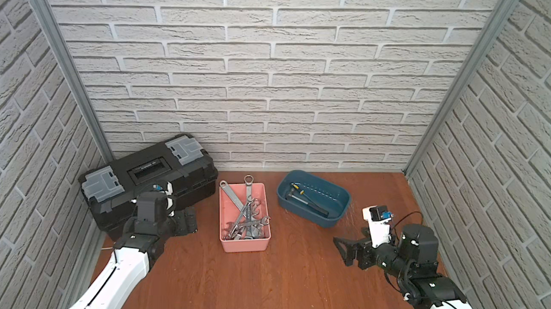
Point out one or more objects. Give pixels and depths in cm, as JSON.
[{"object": "black yellow screwdriver", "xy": [294, 184], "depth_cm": 115.7}]
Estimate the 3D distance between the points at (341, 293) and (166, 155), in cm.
70.5
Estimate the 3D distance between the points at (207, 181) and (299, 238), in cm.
36.5
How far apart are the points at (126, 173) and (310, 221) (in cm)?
62.8
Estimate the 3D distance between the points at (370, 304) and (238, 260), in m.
0.408
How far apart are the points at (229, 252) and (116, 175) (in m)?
0.430
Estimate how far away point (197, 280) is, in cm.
94.0
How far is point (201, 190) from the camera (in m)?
1.040
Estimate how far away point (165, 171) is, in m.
0.980
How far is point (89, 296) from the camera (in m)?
0.479
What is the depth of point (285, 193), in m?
1.148
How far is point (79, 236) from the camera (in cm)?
102.7
